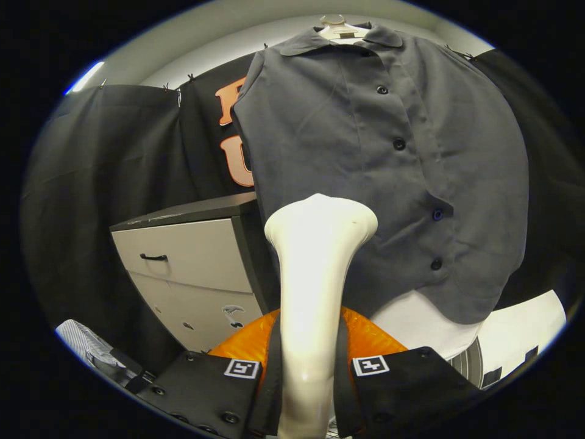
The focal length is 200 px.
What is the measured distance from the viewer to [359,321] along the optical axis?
106 millimetres

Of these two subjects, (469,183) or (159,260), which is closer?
(469,183)

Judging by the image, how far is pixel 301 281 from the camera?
4.49 inches

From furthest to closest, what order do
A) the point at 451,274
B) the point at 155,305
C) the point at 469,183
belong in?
the point at 155,305 > the point at 451,274 > the point at 469,183

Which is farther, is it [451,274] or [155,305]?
[155,305]

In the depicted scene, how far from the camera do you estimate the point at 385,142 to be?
228mm

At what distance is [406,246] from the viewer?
0.236 metres

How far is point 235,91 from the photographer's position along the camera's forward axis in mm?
899

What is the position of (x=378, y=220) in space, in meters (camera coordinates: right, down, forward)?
(0.113, 0.001, 0.245)

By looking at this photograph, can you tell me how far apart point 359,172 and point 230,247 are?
0.235m

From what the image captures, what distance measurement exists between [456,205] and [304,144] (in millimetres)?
237

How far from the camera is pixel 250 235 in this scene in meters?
0.311

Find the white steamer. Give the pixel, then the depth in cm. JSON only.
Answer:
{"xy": [315, 268], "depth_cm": 11.7}

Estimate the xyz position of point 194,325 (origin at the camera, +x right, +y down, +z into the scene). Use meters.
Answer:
(-0.303, 0.356, 0.466)

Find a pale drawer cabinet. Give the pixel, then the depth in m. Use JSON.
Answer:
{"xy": [193, 262], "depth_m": 0.356}

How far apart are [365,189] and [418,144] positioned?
0.109 m

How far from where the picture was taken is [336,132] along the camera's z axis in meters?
0.247

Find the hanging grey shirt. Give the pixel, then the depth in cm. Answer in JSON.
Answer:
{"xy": [388, 177], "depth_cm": 23.4}

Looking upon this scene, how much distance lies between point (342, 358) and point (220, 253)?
29.4cm

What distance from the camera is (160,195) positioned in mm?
929
